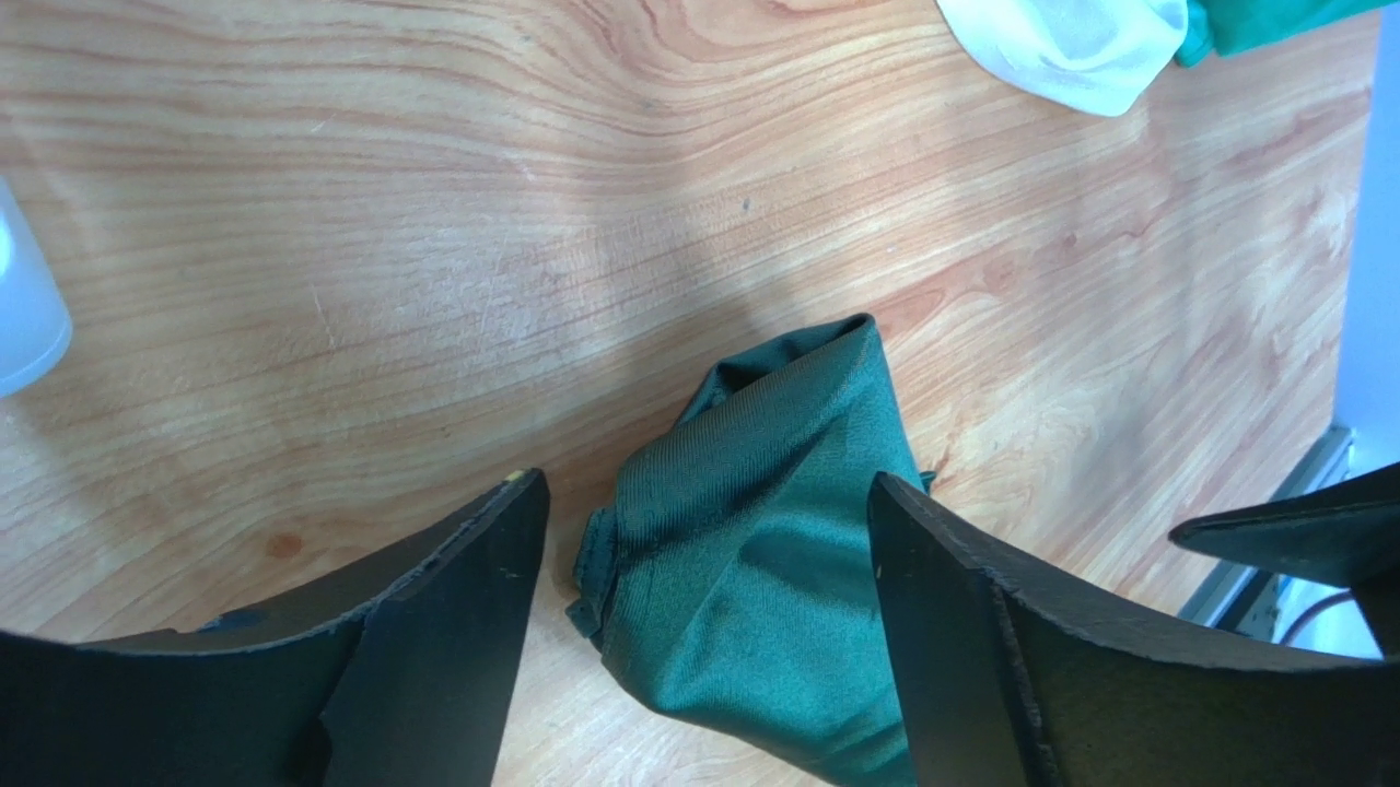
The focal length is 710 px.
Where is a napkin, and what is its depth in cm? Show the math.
Position in the image: (772, 558)
Edges: (739, 737), (763, 343)
Size in pixels = √((763 − 739)² + (737 − 343)²) = 395 px
Actual size ≈ 9.7 cm
Depth = focal length × actual size ÷ size in pixels = 710 × 9.7 ÷ 395 = 17.4 cm
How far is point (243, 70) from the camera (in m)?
0.11
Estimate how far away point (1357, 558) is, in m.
0.26
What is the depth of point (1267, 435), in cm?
48.0
